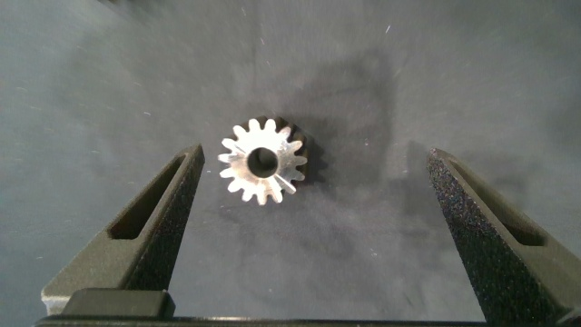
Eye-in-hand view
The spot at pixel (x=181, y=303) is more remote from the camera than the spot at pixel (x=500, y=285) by 4.3 in.
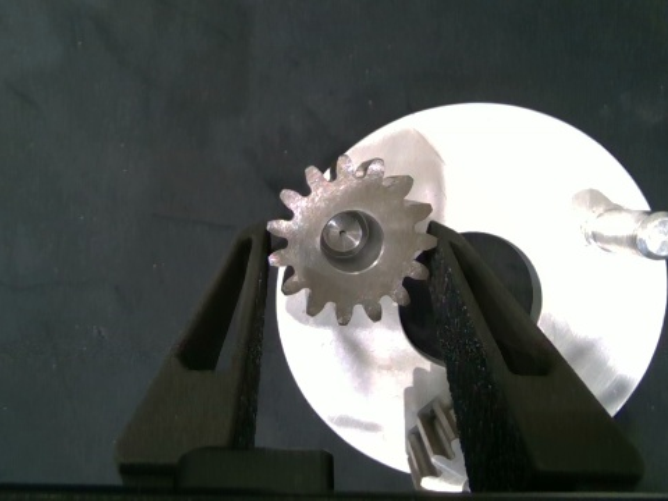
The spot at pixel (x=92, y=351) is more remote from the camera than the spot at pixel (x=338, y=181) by 2.4 in.
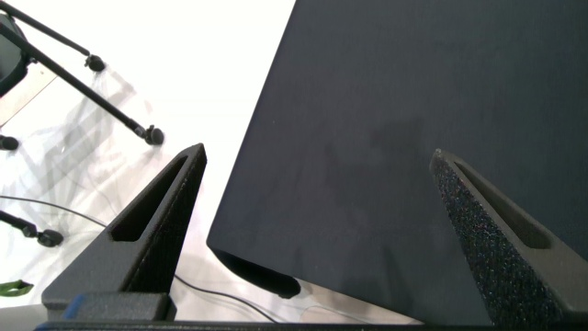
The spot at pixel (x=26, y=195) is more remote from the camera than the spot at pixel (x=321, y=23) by 39.8 in.
